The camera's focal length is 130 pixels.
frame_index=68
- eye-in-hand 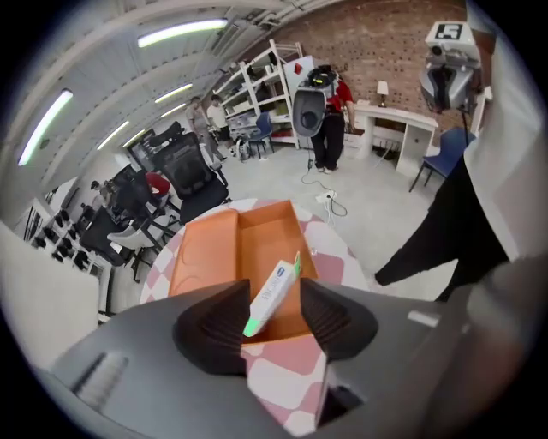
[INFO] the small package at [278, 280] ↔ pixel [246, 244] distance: 0.150 m.
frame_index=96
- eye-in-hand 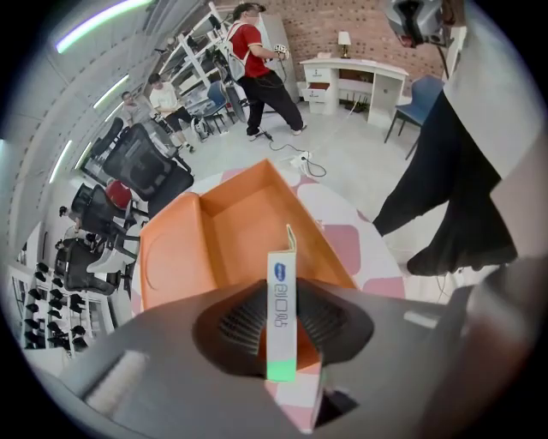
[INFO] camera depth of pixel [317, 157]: 1.187 m.
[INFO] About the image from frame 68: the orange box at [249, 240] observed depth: 0.294 m.
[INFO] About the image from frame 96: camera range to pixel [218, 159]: 1.618 m.
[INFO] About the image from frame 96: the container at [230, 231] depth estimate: 0.203 m.
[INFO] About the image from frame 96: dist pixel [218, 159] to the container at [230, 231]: 1.792 m.
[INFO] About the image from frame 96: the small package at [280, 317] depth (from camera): 0.106 m.
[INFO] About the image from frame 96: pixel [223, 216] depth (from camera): 0.217 m.
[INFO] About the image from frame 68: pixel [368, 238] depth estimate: 0.920 m.
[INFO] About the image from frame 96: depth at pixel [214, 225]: 0.210 m.
